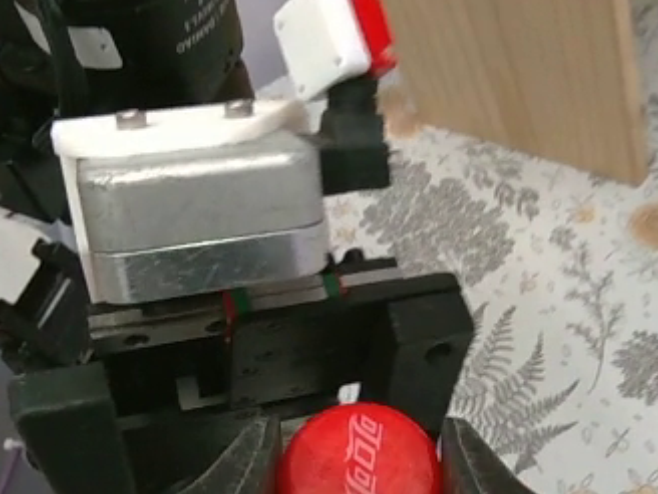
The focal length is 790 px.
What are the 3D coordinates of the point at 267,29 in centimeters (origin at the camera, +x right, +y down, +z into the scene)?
(-5.8, -20.8, 79.3)

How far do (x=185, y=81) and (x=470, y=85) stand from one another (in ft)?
1.295

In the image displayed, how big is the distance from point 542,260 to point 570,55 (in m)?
0.133

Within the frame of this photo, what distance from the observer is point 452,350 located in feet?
0.652

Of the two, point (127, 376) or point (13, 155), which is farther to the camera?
point (13, 155)

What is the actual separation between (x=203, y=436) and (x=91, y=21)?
11.5 centimetres

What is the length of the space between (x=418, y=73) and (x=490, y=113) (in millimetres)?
66

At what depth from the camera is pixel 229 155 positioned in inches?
5.46

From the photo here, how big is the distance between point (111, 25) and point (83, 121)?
56 millimetres

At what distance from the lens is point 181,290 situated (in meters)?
0.142

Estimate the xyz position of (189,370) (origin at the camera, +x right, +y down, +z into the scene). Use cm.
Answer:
(-3.8, 3.4, 21.5)

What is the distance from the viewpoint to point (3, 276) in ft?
1.599

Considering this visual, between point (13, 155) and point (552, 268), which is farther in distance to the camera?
point (552, 268)

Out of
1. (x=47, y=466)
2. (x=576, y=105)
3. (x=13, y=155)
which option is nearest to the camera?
(x=47, y=466)

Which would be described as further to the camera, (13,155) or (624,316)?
(624,316)

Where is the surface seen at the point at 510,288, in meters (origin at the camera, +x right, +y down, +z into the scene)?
(0.123, 0.028, 0.528)

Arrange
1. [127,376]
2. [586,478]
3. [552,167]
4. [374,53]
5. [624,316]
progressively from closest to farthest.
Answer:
[374,53] → [127,376] → [586,478] → [624,316] → [552,167]

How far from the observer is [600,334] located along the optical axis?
1.570 feet

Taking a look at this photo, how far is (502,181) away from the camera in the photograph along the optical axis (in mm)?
591

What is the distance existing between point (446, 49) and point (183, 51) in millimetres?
386

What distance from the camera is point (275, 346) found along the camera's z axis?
20.3cm

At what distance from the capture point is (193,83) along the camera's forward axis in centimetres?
22.2

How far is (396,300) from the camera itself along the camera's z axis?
19.9 cm
